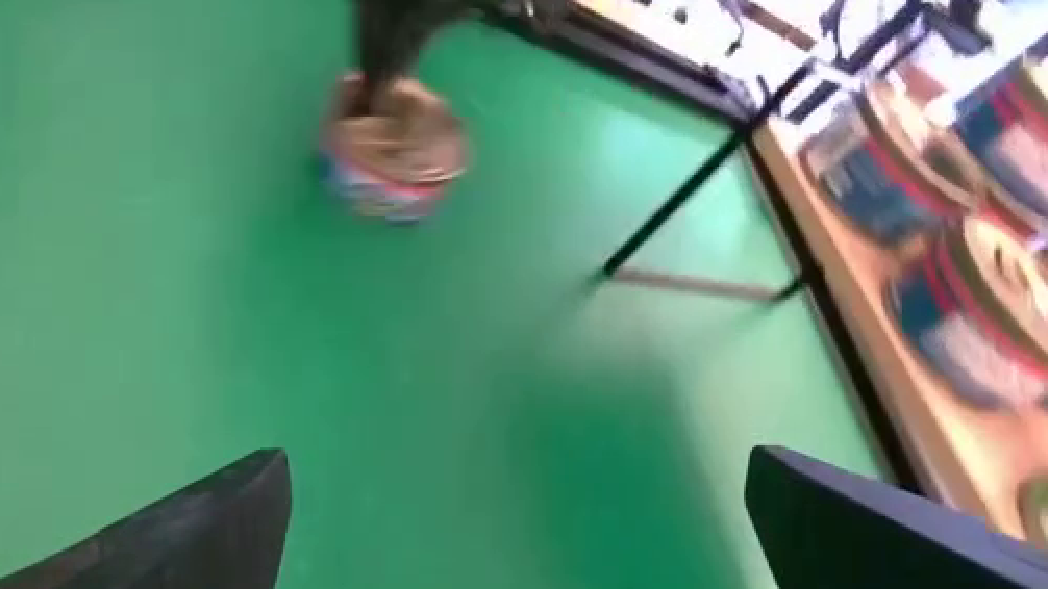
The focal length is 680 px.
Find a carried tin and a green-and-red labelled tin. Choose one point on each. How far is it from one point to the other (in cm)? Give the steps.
Carried tin: pixel (394, 152), depth ≈ 38.6 cm
Green-and-red labelled tin: pixel (990, 329), depth ≈ 30.0 cm
Offset across the image ≈ 29.5 cm
Depth offset = 38.6 - 30.0 = 8.6 cm
Total distance = √(offset across the image² + depth offset²) = √(29.5² + 8.6²) = 30.7 cm
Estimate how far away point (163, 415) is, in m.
0.28
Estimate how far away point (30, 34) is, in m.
0.35
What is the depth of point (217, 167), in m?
0.36
